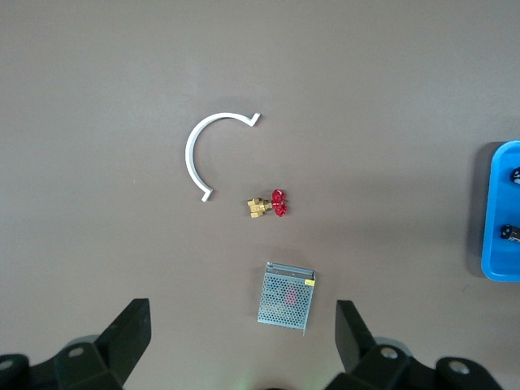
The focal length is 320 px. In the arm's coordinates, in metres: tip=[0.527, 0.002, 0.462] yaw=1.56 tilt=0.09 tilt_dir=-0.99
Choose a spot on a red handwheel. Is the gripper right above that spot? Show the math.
Red handwheel: at (279, 195)
Where the gripper would land: (275, 199)
Error right in the image ≈ 0.007 m
Error up in the image ≈ 0.007 m
Image right, in the arm's axes = (cos(yaw), sin(yaw)) = (cos(1.56), sin(1.56)) = (0.011, 1.000)
Image up, in the arm's axes = (-sin(yaw), cos(yaw)) = (-1.000, 0.011)
Move = error right × image right + error up × image up = 0.007 × (0.011, 1.000) + 0.007 × (-1.000, 0.011) = (-0.007, 0.007) m
Target = tip + move = (0.527, 0.002) + (-0.007, 0.007) = (0.520, 0.009) m
Distance to move = √((-0.007)² + 0.007²) = 0.010 m
Lined up (within 0.02 m)? 0.010 < 0.02, so yes
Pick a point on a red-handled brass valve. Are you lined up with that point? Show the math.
Red-handled brass valve: at (258, 206)
Where the gripper would land: (275, 199)
Error right in the image ≈ -0.033 m
Error up in the image ≈ -0.017 m
Image right, in the arm's axes = (cos(yaw), sin(yaw)) = (cos(1.56), sin(1.56)) = (0.011, 1.000)
Image up, in the arm's axes = (-sin(yaw), cos(yaw)) = (-1.000, 0.011)
Move = error right × image right + error up × image up = -0.033 × (0.011, 1.000) + (-0.017) × (-1.000, 0.011) = (0.017, -0.033) m
Target = tip + move = (0.527, 0.002) + (0.017, -0.033) = (0.544, -0.031) m
Distance to move = √(0.017² + (-0.033)²) = 0.037 m
Lined up (within 0.02 m)? 0.037 ≥ 0.02, so no
